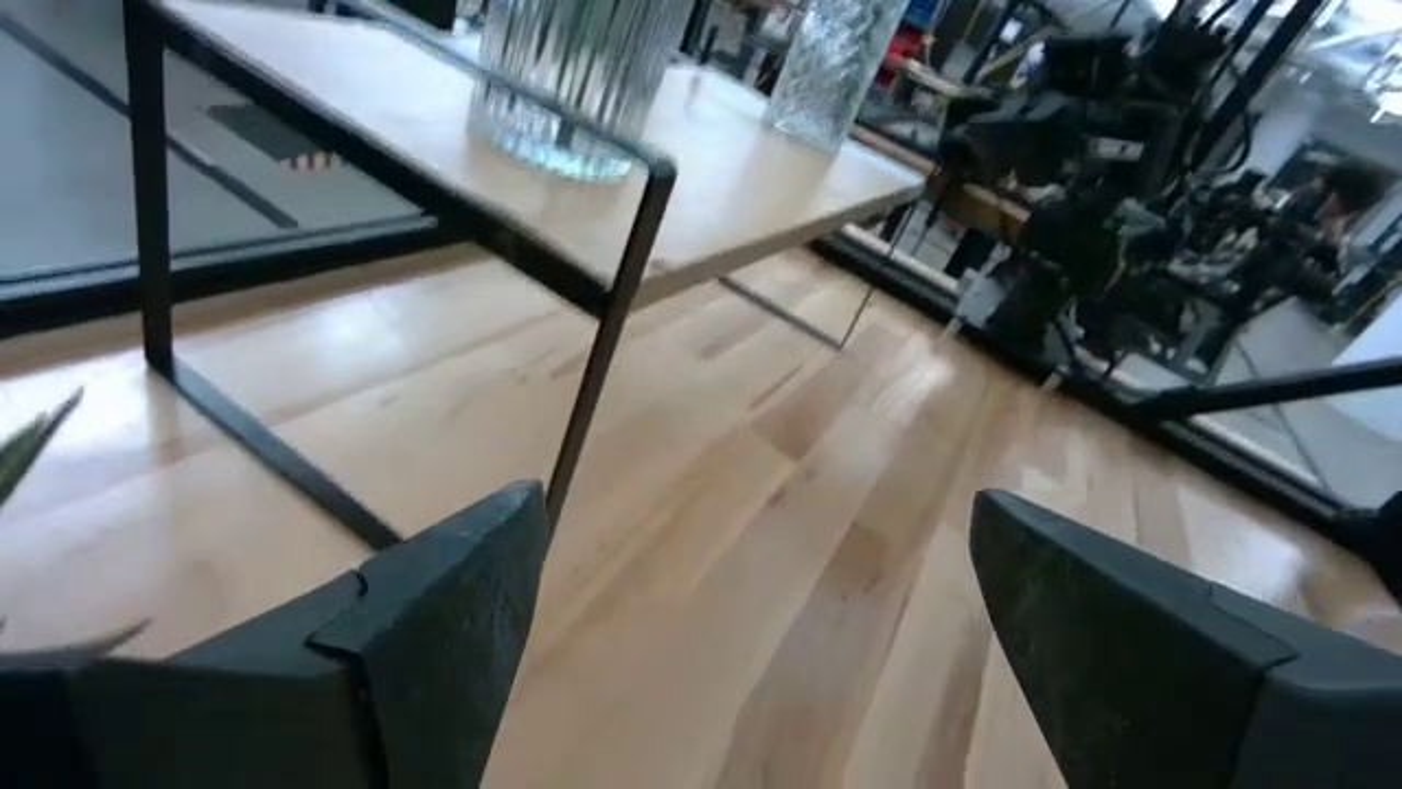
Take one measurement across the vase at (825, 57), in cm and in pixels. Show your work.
Actual span ≈ 5.4 cm
Opposite edges: (794, 43), (872, 78)
Span in pixels = √((872 − 794)² + (78 − 43)²) = 85 px
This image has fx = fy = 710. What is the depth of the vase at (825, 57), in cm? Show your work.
Depth = focal length × actual span / span in pixels = 710 × 5.4 / 85 = 45.1 cm
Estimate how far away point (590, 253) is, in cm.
19.4
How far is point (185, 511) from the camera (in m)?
0.261
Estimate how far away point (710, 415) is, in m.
0.443
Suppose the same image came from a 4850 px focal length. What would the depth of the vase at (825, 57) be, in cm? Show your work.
Depth = focal length × actual span / span in pixels = 4850 × 5.4 / 85 = 308.1 cm
